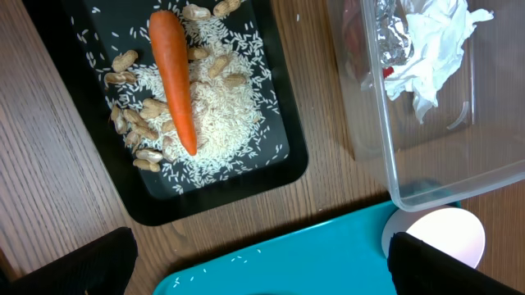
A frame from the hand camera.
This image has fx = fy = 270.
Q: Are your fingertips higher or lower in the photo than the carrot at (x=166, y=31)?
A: Lower
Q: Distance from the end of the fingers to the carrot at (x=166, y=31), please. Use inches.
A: About 8.1 in
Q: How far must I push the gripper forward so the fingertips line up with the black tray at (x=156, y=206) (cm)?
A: About 16.2 cm
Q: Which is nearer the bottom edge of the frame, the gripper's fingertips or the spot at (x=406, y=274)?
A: The spot at (x=406, y=274)
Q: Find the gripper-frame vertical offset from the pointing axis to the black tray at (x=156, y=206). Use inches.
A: Down by 4.4 in
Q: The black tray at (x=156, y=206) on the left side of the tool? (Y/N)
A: Y
